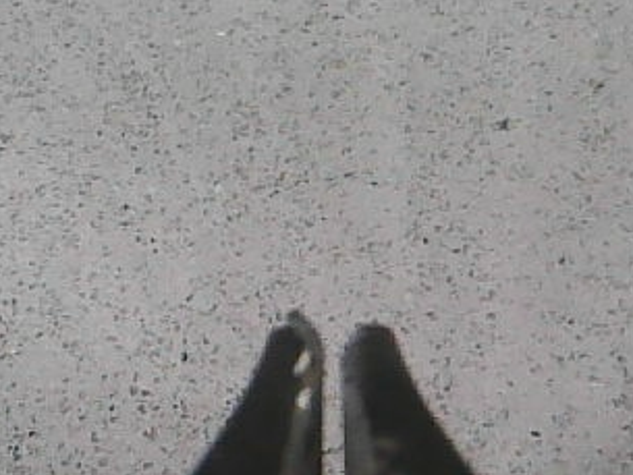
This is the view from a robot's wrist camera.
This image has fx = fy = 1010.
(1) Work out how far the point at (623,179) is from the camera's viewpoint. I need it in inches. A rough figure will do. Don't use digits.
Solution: Fourteen inches
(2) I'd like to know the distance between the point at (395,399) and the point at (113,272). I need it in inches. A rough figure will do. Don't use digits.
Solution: Eleven inches
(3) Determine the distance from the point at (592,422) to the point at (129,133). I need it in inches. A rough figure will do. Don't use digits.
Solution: Eight inches
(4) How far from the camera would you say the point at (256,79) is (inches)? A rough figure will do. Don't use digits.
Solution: Fifteen inches
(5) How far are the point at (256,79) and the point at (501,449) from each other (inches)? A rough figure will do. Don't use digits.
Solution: Seven inches
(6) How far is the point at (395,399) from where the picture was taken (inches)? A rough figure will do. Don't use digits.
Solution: Four inches
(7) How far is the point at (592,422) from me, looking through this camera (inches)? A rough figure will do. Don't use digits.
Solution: Twelve inches
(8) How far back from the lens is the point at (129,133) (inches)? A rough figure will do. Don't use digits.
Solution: Fifteen inches
